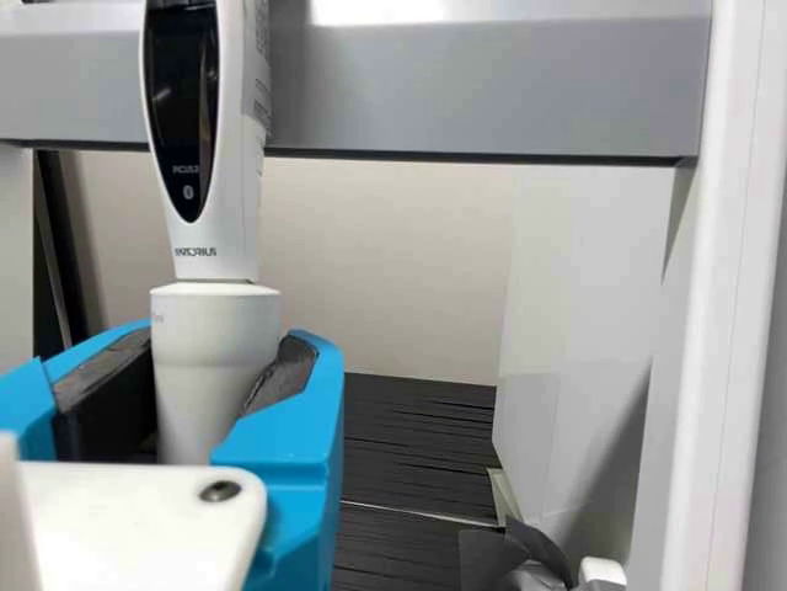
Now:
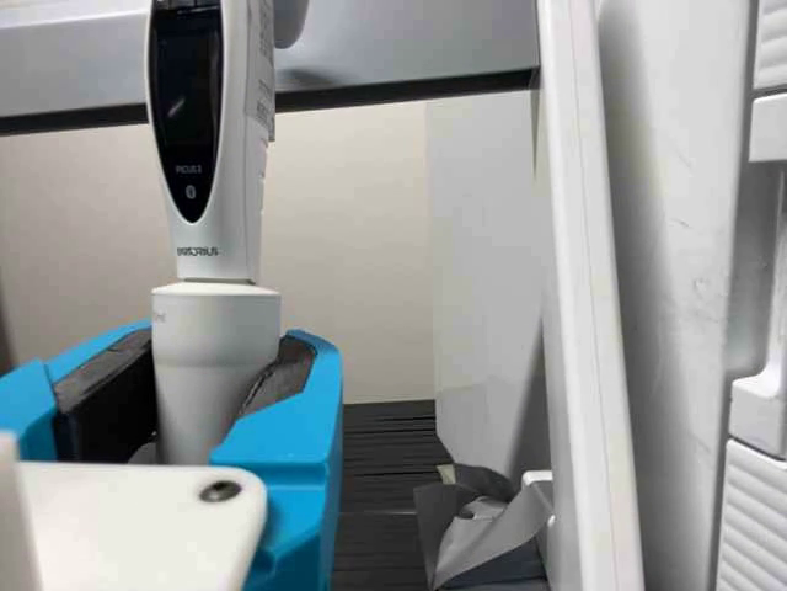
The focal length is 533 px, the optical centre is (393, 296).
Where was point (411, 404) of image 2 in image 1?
[469, 388]
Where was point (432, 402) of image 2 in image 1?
[492, 389]
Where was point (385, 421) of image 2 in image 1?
[438, 404]
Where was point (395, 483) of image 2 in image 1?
[440, 480]
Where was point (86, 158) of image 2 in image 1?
hidden
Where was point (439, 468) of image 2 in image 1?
[490, 471]
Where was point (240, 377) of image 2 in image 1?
moved
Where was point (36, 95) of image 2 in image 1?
[78, 112]
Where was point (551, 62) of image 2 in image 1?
[717, 146]
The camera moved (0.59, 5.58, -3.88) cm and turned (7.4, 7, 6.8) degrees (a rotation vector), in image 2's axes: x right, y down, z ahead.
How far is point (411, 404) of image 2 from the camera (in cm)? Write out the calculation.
Match in image 1: (469, 388)
Lens distortion: small
Corrected for the turn = (469, 388) rotated by (-7.4, -7, -6.8) degrees = (419, 453)
Shift in y = 453 - 404 = 49 px
Pixels from centre = 453 - 296 = 157 px
Depth = (focal length * move down - pixels from centre * move ahead) / shift = (533 * 5.58 - 157 * (-3.88)) / 49 = (2974.14 - (-609.16)) / 49 = 3583.3 / 49 = 73.1 cm
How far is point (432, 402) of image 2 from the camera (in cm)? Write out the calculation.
Match in image 1: (492, 389)
Lens distortion: small
Corrected for the turn = (492, 389) rotated by (-7.4, -7, -6.8) degrees = (442, 451)
Shift in y = 451 - 402 = 49 px
Pixels from centre = 451 - 296 = 155 px
Depth = (focal length * move down - pixels from centre * move ahead) / shift = (533 * 5.58 - 155 * (-3.88)) / 49 = (2974.14 - (-601.4)) / 49 = 3575.54 / 49 = 73.0 cm
